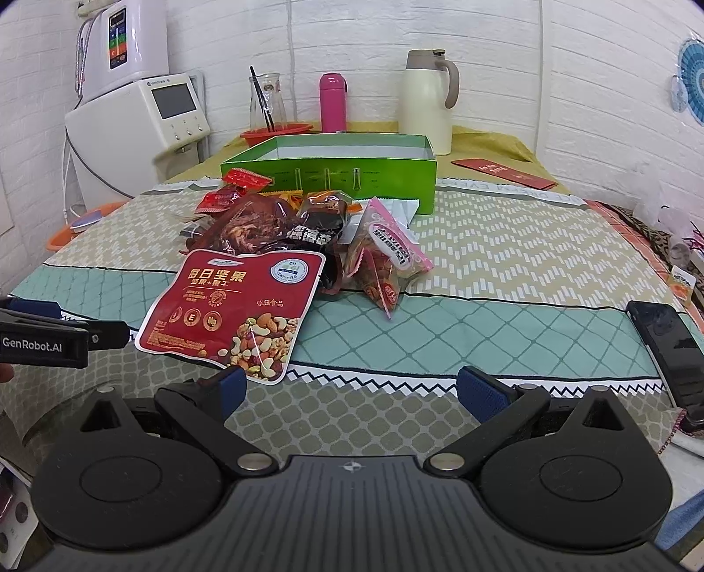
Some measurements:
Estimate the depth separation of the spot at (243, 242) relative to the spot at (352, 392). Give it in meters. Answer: 0.101
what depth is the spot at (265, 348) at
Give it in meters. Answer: 0.206
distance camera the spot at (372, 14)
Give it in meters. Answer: 0.626
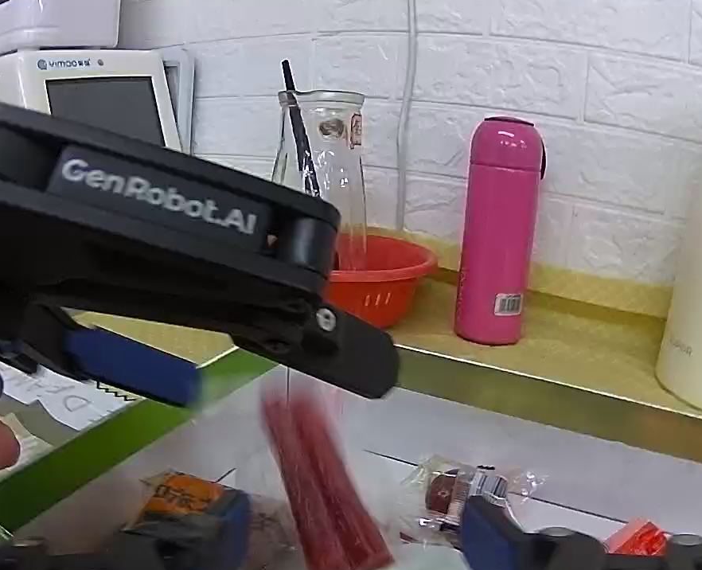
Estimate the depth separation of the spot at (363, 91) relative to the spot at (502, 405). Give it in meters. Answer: 0.340
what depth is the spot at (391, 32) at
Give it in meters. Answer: 0.594
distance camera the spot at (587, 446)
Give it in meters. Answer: 0.265
